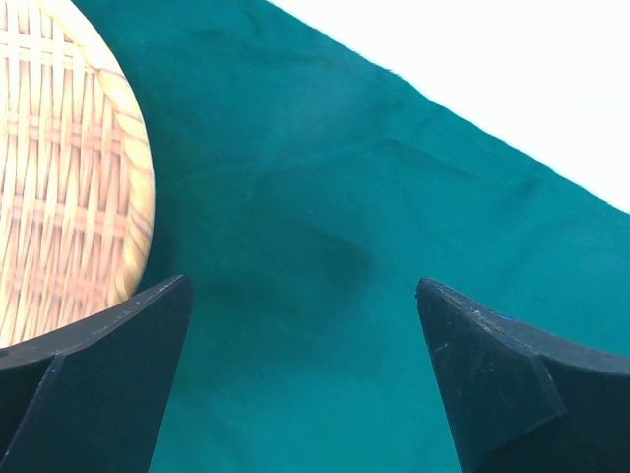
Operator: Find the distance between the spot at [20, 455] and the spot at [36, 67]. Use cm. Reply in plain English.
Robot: Around 15 cm.
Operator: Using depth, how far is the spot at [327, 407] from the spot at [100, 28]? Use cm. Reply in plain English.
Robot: Straight line: 20 cm.
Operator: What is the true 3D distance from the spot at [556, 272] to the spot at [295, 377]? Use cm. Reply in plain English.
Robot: 15 cm or so.
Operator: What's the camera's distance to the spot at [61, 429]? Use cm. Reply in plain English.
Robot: It's roughly 7 cm from the lens.
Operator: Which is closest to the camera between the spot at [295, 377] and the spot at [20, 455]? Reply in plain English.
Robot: The spot at [20, 455] is nearer the lens.
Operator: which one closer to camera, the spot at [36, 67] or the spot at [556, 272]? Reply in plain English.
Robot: The spot at [36, 67], by the look of it.
